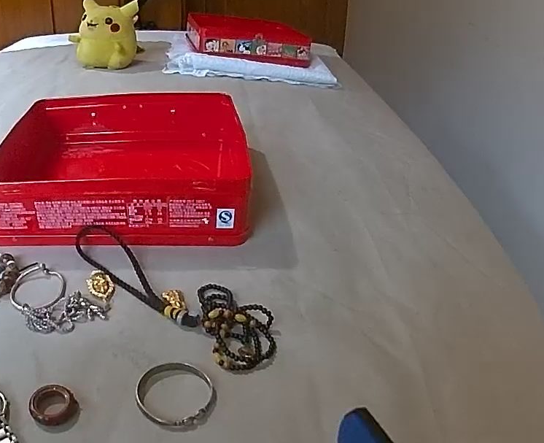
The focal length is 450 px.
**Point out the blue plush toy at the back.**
The plush toy at the back, on the left, is yellow, not blue.

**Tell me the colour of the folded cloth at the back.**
The folded cloth at the back is white.

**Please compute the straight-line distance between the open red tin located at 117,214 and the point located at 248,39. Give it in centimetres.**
Around 65.7 cm.

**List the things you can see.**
I can see a plush toy, a tin and its lid or another tin, a folded cloth, bracelets, a ring, bead strands, a cord loop and metal charms.

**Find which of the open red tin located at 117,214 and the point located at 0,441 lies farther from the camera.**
The open red tin.

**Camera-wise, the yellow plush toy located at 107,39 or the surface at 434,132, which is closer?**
The yellow plush toy located at 107,39.

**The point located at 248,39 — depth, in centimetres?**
Around 89.4 cm.

